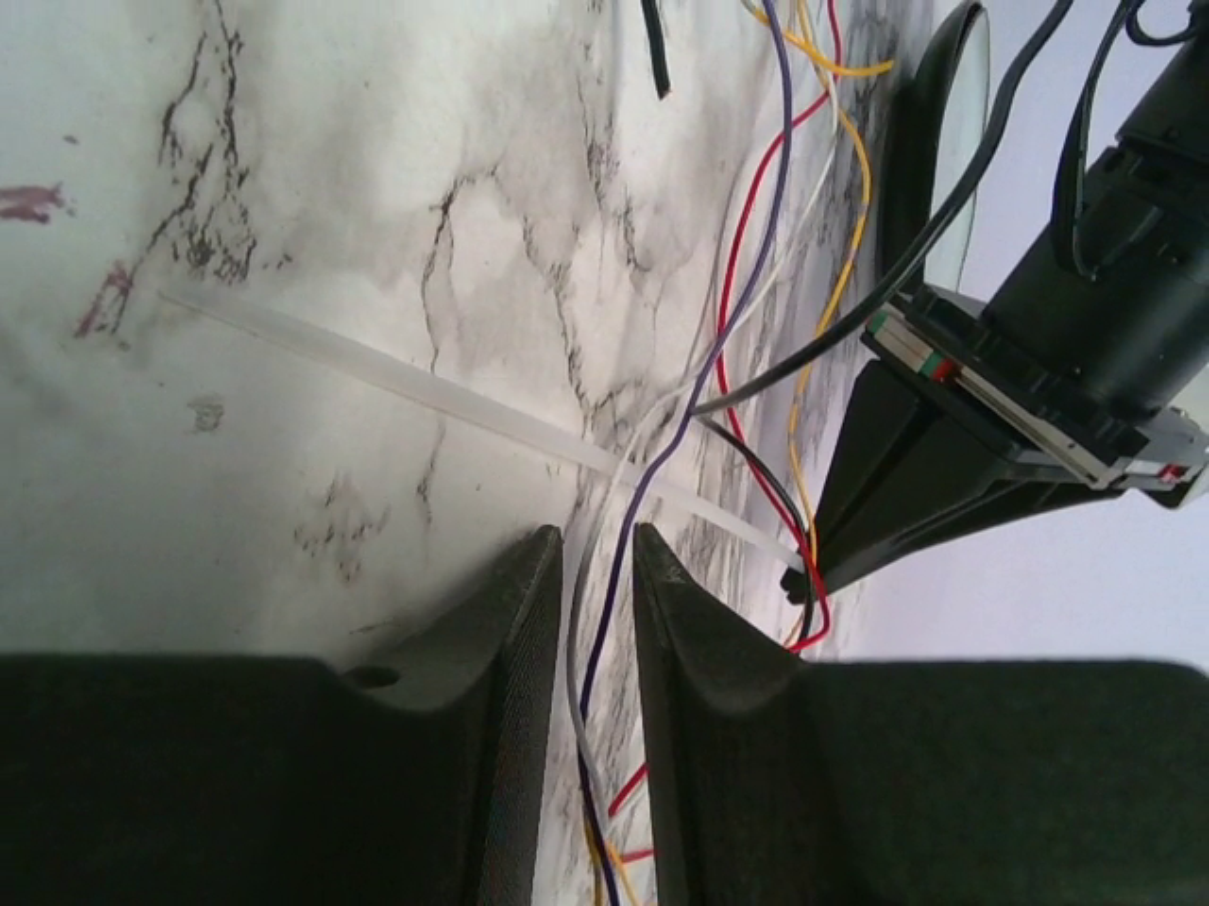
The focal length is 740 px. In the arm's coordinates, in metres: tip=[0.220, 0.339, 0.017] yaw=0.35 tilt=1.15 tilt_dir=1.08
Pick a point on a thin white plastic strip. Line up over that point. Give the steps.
Thin white plastic strip: pixel (308, 340)
Going straight down, the gripper lands at: (549, 540)
Error right in the picture: about -0.056 m
Error up in the picture: about 0.045 m
Picture right, in the arm's axes = (cos(yaw), sin(yaw)) = (cos(0.35), sin(0.35)) = (0.939, 0.343)
Picture up, in the arm's axes = (-sin(yaw), cos(yaw)) = (-0.343, 0.939)
Move = error right * picture right + error up * picture up = -0.056 * (0.939, 0.343) + 0.045 * (-0.343, 0.939) = (-0.068, 0.023) m
Target = tip + move = (0.220, 0.339) + (-0.068, 0.023) = (0.152, 0.362) m
Length of the move = sqrt((-0.068)^2 + 0.023^2) = 0.072 m
Lined up before moving (within 0.02 m)? 0.072 >= 0.02, so no
